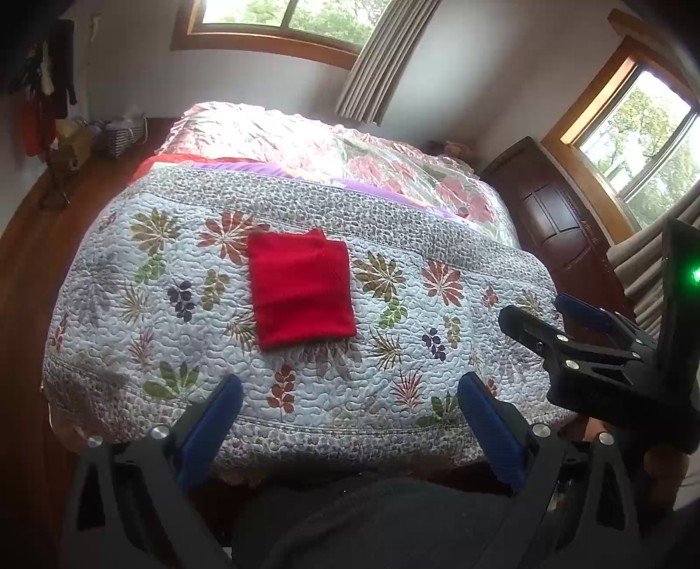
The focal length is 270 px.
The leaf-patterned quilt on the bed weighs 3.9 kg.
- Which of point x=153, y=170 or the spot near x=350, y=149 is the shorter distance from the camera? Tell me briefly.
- Point x=153, y=170, I think.
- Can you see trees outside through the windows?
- Yes, there are leafy trees outside the windows.
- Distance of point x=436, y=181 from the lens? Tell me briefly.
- 142.3 cm from the camera.
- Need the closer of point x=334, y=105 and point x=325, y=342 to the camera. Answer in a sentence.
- Point x=325, y=342 is nearer the lens.
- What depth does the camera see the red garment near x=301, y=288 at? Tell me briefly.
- 55.9 cm.
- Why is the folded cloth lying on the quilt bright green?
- The folded cloth on the quilt is red, not green.
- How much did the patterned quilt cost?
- I can't tell from the photo.
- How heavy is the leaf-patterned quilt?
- 3.9 kg
